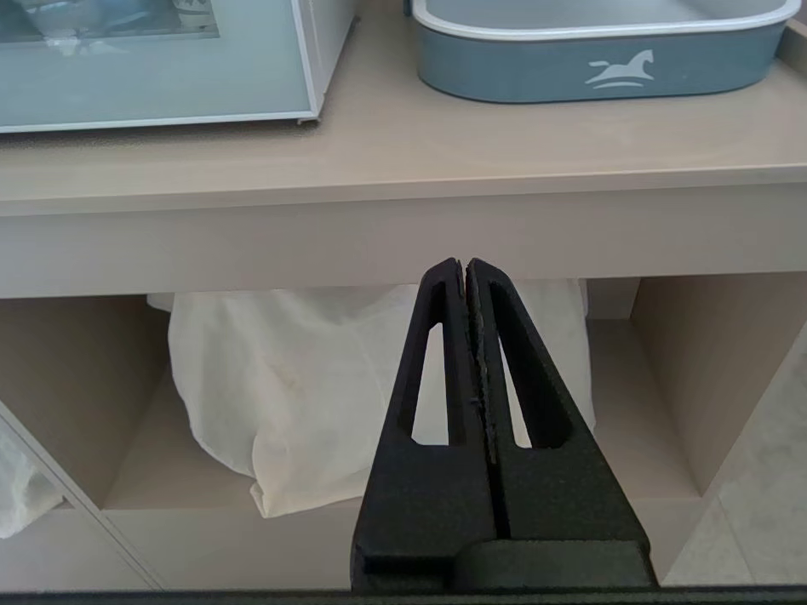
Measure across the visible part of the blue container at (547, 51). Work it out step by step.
Real span ≈ 31.0 cm
Edges: (420, 51), (775, 51)
Span in the image = 775 − 420 = 355 px
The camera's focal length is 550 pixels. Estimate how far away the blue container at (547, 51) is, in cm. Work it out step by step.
Depth = focal length × real span / span in the image = 550 × 31.0 / 355 = 48.0 cm
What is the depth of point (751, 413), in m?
0.61
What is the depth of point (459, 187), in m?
0.40
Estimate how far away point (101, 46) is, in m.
0.41
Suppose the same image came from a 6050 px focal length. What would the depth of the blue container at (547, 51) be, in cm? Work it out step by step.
Depth = focal length × real span / span in the image = 6050 × 31.0 / 355 = 528.3 cm
